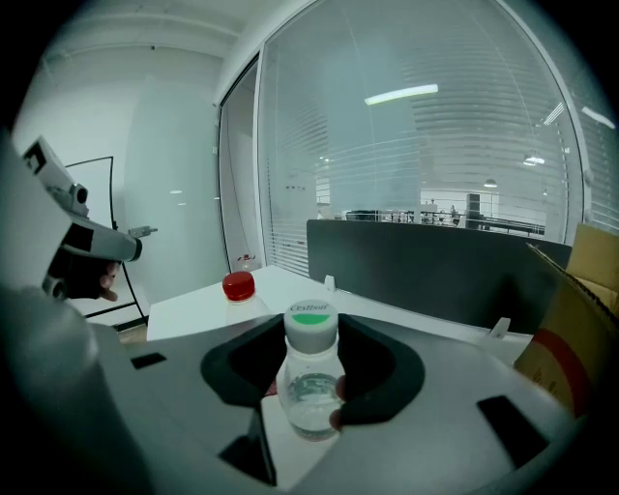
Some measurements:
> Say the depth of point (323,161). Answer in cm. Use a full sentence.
In camera coordinates, point (323,161) has a depth of 51.9 centimetres.
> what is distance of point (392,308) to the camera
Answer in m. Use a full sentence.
Point (392,308) appears at a camera distance of 0.377 metres.
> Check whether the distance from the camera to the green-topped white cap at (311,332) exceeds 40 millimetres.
yes
